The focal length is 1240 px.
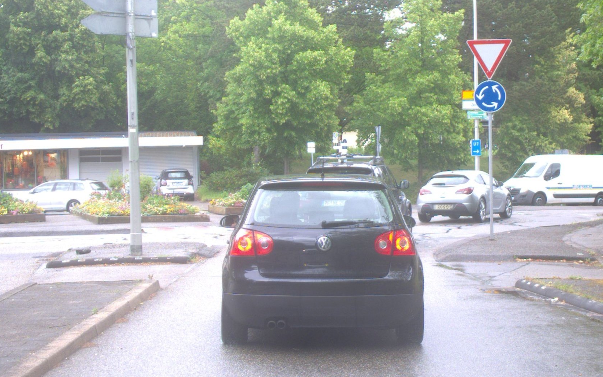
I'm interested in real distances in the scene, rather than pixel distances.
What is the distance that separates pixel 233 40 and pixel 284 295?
6115cm

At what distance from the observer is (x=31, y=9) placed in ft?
262

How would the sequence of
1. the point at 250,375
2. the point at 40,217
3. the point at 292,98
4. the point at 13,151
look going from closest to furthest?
1. the point at 250,375
2. the point at 40,217
3. the point at 292,98
4. the point at 13,151

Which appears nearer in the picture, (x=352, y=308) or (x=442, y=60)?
(x=352, y=308)

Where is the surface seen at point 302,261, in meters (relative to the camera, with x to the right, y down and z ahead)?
(0.01, 0.58, 9.82)

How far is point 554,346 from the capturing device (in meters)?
10.6

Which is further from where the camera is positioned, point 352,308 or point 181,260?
point 181,260

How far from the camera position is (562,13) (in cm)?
6451

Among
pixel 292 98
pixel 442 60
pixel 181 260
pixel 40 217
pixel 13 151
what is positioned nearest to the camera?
pixel 181 260

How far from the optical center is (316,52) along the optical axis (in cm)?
5658

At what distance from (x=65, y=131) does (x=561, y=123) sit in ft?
93.1

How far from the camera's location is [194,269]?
738 inches

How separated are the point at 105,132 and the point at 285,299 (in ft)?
210

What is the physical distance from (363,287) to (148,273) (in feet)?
28.6

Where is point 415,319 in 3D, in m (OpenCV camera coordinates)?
(0.90, 1.03, 9.84)

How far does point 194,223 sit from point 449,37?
103 feet

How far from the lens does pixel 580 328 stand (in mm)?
12048

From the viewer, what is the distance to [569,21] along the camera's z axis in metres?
69.5

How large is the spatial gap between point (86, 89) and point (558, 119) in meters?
30.1

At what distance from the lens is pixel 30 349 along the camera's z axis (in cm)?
974

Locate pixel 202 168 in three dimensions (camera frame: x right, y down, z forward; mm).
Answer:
(-5388, -1081, 67086)

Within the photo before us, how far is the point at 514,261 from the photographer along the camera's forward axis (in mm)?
19567

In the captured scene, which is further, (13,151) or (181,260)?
(13,151)
